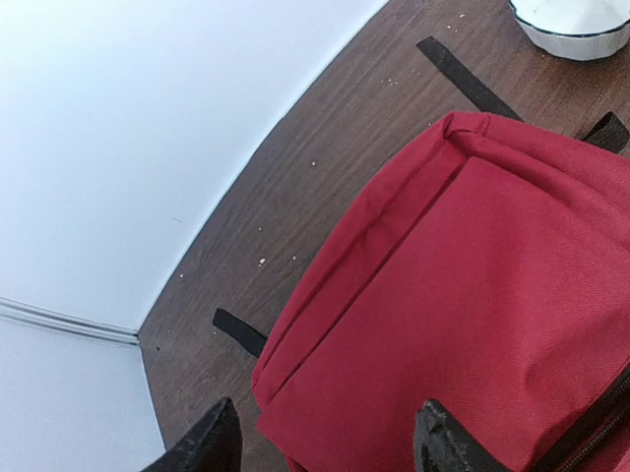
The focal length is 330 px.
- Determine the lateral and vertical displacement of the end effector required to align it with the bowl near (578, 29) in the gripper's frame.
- right: 25.8cm, then up: 19.8cm
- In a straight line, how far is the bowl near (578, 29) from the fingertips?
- 39.8cm
